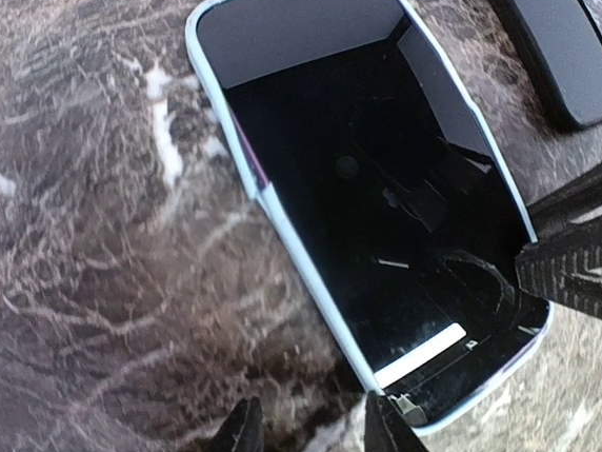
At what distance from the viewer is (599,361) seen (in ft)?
0.41

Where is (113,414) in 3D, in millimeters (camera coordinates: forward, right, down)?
(88, -56, 57)

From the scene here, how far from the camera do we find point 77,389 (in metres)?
0.09

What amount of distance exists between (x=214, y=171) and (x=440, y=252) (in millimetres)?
72

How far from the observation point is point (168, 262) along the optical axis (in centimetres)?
9.6

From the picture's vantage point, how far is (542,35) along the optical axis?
4.79 inches

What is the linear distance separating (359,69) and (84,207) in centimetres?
9.6

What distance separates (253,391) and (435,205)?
0.08 m

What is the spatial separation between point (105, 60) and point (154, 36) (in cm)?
1.8

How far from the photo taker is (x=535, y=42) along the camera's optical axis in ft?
0.39

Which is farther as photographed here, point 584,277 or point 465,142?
point 465,142

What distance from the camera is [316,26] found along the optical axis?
109 millimetres

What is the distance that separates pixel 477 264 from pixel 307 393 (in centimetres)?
6.6

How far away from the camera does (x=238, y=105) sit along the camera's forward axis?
102 mm

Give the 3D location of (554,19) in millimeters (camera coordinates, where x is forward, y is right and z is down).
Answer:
(125, 123, -100)

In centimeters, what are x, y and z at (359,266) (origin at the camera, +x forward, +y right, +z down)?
(10.3, 1.7, 1.2)

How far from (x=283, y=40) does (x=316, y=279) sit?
0.250 ft

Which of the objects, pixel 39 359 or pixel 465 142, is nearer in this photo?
pixel 39 359

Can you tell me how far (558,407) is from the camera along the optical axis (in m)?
0.12

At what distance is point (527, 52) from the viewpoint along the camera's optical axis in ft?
0.41
